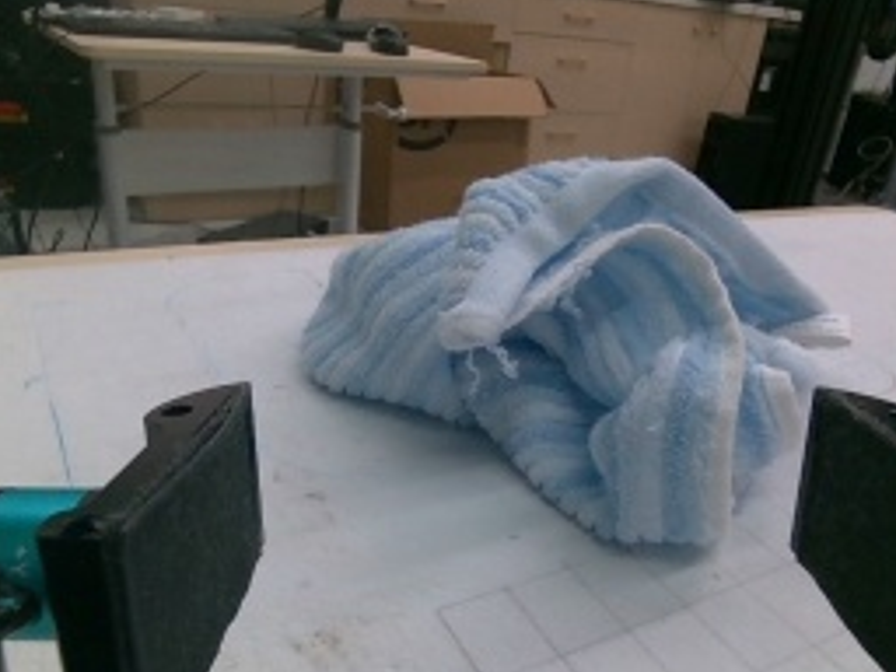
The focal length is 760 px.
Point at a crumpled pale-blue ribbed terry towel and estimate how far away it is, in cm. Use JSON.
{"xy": [579, 372], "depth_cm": 22.3}
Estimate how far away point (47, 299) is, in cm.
31.5
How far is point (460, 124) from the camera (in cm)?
230.5
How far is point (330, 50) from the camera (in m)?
1.509
